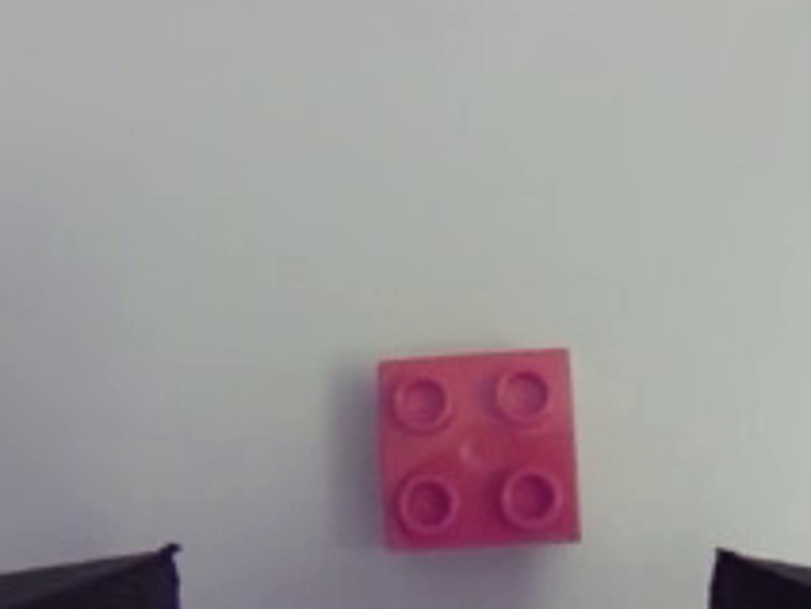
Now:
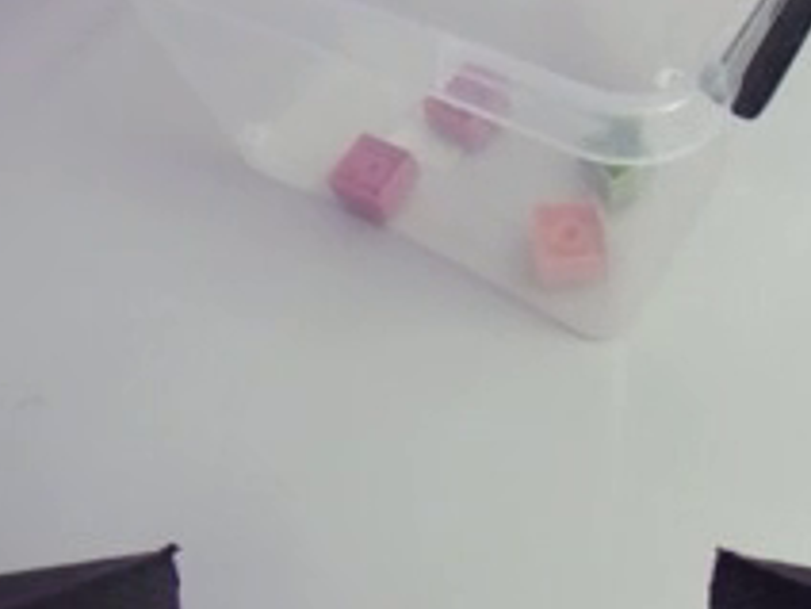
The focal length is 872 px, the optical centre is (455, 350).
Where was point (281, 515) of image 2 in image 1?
[205, 127]
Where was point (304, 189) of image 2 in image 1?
out of view
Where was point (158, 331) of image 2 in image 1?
out of view
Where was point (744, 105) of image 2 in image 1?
out of view
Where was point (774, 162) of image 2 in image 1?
out of view
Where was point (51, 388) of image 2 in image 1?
out of view
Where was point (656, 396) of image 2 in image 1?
out of view
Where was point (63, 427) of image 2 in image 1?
out of view
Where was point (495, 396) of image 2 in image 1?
out of view
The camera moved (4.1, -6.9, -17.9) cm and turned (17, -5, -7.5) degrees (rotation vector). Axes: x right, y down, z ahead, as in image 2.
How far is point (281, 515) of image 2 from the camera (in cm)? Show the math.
Same point in image 1: (205, 127)
Lens distortion: too large to triangulate
Estimated depth ≈ 36.3 cm
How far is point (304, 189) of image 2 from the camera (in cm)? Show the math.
Same point in image 1: out of view, so can't triangulate
Estimated depth ≈ 43.9 cm
